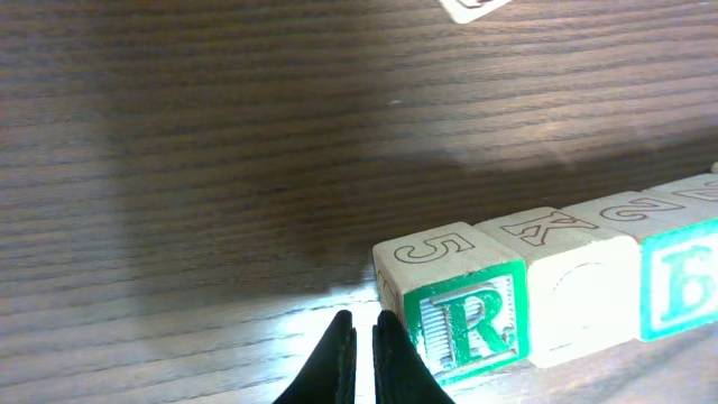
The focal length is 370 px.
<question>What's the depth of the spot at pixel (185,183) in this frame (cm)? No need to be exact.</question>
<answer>9cm</answer>
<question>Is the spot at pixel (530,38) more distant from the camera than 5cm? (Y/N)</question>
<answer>Y</answer>
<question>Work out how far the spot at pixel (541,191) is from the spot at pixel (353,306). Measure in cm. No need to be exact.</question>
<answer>7cm</answer>
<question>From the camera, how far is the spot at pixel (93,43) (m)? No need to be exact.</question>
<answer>0.08m</answer>
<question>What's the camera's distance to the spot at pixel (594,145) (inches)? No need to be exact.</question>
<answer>5in</answer>
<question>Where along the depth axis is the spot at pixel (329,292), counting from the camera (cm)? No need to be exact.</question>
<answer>11cm</answer>
